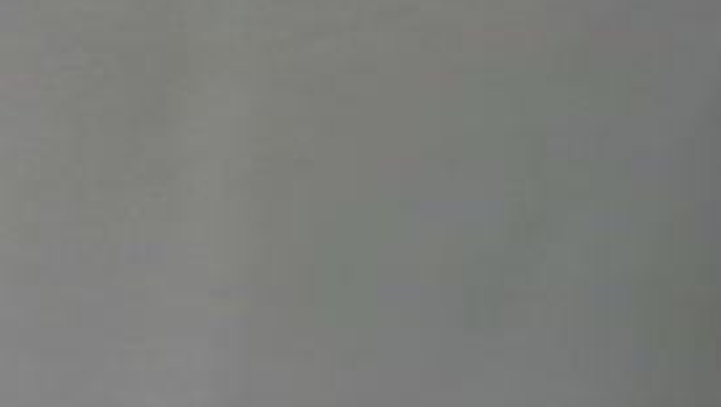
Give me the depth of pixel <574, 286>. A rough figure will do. The camera is 56 centimetres from pixel <574, 286>.
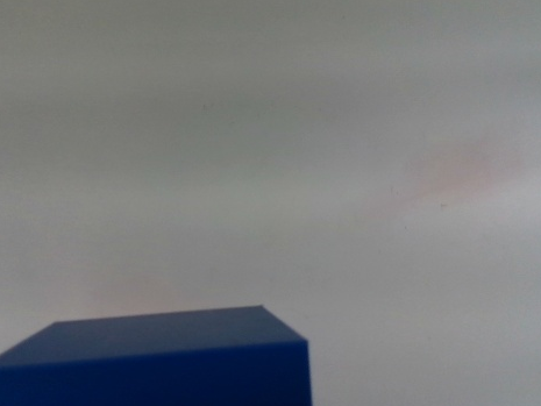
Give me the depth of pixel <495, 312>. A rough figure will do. The camera is 28 centimetres from pixel <495, 312>.
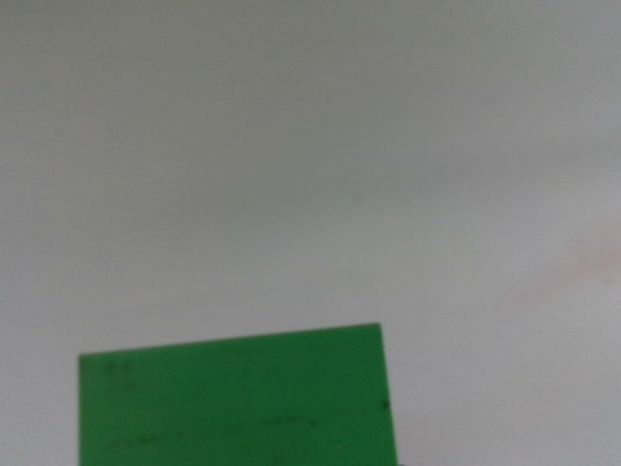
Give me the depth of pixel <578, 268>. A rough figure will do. The camera is 29 centimetres from pixel <578, 268>.
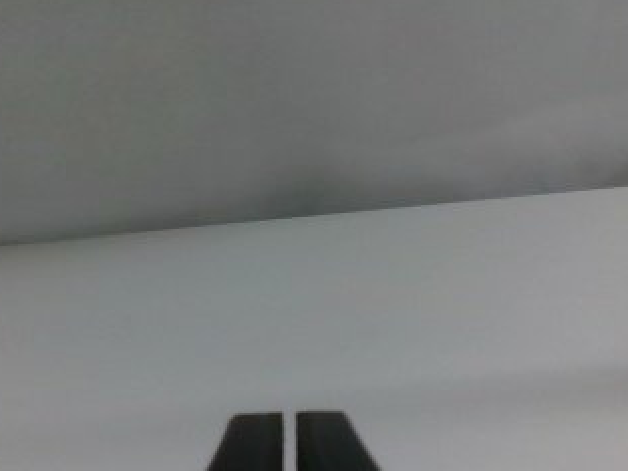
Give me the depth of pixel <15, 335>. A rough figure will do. The camera is 49 centimetres from pixel <15, 335>.
